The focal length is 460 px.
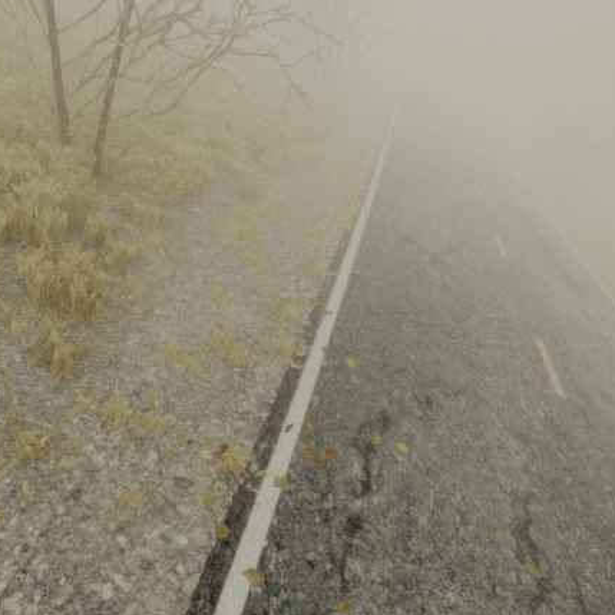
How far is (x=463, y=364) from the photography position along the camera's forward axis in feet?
21.7

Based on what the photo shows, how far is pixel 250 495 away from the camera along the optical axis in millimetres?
3924

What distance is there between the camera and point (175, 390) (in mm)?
4508

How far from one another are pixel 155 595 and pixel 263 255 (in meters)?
4.67

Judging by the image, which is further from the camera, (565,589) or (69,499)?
(565,589)

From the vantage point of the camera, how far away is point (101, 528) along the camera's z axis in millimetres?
3398

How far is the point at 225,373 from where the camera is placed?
4.94 meters

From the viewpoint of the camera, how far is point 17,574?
3.02m

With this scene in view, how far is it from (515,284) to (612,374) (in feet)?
8.05

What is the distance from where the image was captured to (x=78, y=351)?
415cm

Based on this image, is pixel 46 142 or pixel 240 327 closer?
pixel 240 327

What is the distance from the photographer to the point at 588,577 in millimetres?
4637

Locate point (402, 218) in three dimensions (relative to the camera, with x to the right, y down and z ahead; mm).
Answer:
(2186, -2110, 10460)

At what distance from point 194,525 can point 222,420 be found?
1.00 m

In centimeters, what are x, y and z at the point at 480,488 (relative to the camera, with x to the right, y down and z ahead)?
(175, 178, 492)

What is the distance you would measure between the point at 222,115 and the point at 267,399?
7825mm

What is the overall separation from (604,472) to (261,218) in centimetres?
608

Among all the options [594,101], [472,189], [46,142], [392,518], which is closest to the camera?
[392,518]

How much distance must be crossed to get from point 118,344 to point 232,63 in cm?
1563

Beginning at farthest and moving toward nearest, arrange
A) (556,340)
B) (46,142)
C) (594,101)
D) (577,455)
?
(594,101)
(556,340)
(46,142)
(577,455)

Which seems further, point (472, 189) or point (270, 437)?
point (472, 189)

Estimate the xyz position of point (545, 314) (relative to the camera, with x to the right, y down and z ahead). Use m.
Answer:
(4.79, 0.08, 9.38)
